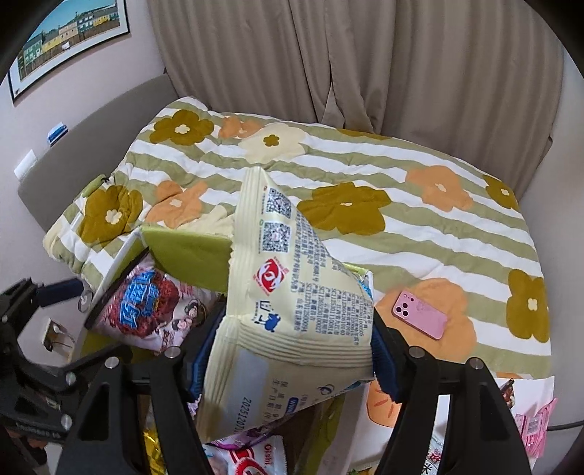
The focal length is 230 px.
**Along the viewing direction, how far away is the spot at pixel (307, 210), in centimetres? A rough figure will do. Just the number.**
61

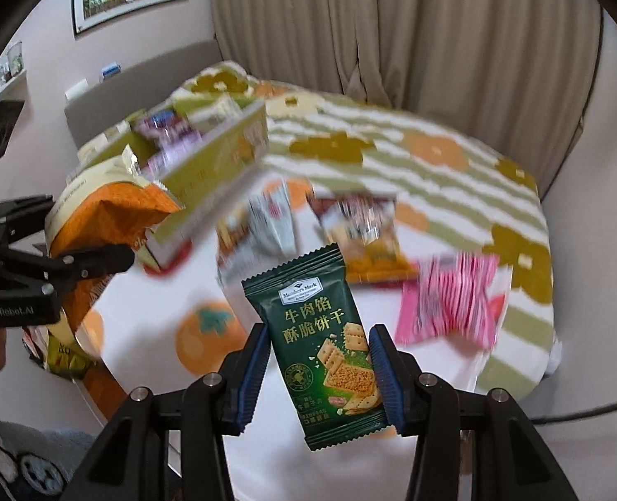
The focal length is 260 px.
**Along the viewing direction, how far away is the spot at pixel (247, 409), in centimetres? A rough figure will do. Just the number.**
7

